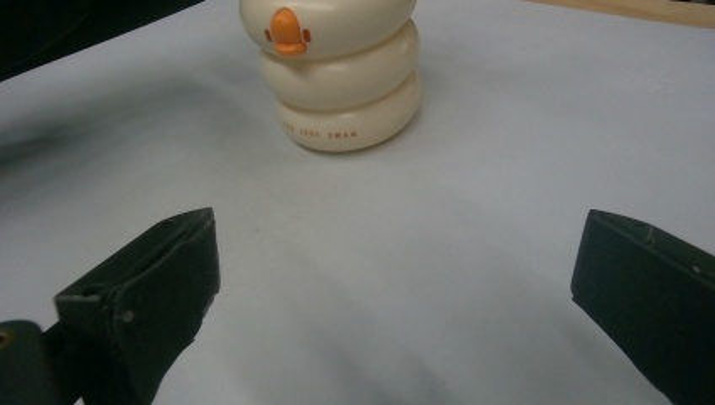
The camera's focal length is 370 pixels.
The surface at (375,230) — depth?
Approximately 19.8cm.
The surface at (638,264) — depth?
Approximately 6.7cm.
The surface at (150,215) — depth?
Approximately 23.3cm.
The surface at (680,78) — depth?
Approximately 24.3cm.
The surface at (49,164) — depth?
Approximately 29.3cm.
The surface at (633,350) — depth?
Approximately 7.2cm.
